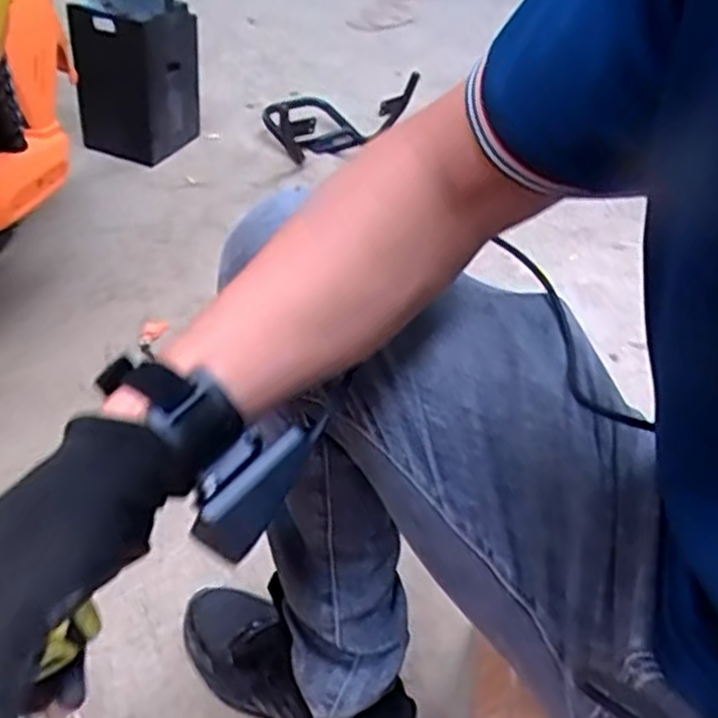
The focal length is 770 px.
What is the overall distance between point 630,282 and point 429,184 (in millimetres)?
1072

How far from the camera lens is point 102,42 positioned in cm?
129.7

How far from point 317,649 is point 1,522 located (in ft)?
1.088

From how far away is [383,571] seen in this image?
59.6 cm

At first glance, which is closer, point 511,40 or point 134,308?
point 511,40

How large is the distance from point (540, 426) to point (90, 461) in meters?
0.253

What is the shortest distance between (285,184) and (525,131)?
3.791 ft

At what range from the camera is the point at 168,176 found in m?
1.434

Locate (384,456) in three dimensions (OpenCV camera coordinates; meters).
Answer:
(0.016, 0.062, 0.487)

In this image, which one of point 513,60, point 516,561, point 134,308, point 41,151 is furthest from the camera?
point 134,308

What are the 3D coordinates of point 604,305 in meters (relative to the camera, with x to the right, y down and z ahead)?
(0.434, -0.094, 1.357)

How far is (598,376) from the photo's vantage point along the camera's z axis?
1.607 ft

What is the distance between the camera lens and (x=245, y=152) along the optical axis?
1.500 meters

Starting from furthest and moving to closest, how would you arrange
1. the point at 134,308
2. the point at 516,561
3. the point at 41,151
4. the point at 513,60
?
the point at 134,308
the point at 41,151
the point at 516,561
the point at 513,60

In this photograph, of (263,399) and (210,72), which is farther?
(210,72)

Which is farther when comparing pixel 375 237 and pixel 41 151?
pixel 41 151

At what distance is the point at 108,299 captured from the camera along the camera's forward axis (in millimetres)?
1142

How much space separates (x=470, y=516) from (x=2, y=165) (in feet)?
2.476

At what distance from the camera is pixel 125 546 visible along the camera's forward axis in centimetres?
34.4

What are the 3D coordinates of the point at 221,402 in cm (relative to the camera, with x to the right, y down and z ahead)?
(-6.5, 2.0, 36.2)

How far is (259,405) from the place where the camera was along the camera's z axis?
376 mm

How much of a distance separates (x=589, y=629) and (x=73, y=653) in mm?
254

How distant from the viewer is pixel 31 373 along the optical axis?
3.388 feet
